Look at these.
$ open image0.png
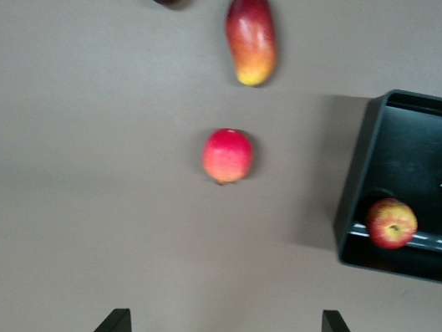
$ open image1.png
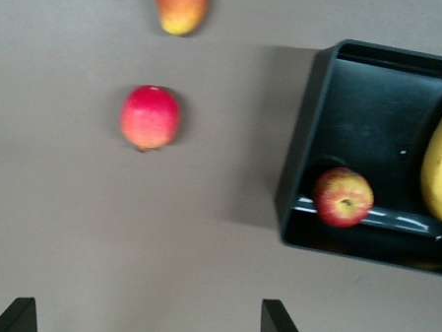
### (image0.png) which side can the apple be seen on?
right

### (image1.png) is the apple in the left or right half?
right

